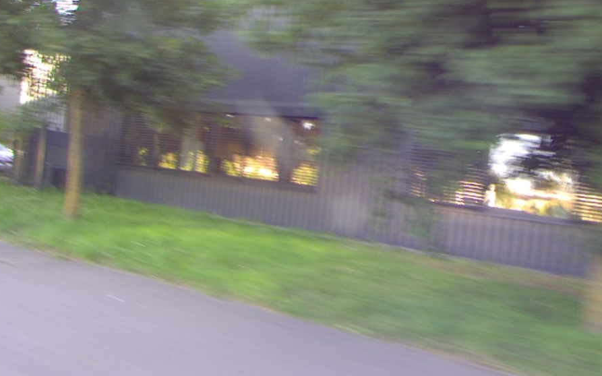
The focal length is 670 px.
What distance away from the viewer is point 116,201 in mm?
18968

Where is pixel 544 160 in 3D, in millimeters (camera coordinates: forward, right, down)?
(8900, 3389, -383)

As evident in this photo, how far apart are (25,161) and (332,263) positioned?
13356 millimetres

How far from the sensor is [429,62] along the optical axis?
5786 mm

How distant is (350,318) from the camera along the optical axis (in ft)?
23.2

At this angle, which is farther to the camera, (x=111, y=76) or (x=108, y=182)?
(x=108, y=182)

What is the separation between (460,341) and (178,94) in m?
7.03

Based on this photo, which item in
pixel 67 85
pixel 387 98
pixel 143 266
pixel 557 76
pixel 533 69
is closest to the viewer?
pixel 557 76

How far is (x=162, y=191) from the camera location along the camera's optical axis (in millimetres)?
19505

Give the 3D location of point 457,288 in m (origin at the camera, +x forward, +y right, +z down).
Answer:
(8.71, 2.10, 1.29)

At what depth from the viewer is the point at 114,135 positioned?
69.0ft

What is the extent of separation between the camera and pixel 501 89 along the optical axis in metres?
4.71

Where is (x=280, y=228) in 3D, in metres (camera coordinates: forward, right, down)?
(16.28, -0.45, 0.95)

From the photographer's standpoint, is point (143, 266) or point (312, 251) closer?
point (143, 266)

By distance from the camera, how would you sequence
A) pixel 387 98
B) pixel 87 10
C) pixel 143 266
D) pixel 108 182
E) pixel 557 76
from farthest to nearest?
pixel 108 182
pixel 87 10
pixel 143 266
pixel 387 98
pixel 557 76

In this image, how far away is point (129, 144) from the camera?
829 inches

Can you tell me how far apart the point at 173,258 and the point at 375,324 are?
3898 millimetres

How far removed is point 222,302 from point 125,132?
544 inches

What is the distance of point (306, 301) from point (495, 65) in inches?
145

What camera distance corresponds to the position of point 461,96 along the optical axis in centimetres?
579

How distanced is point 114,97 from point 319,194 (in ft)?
15.5

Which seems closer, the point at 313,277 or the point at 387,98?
the point at 387,98

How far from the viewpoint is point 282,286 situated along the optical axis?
826 centimetres
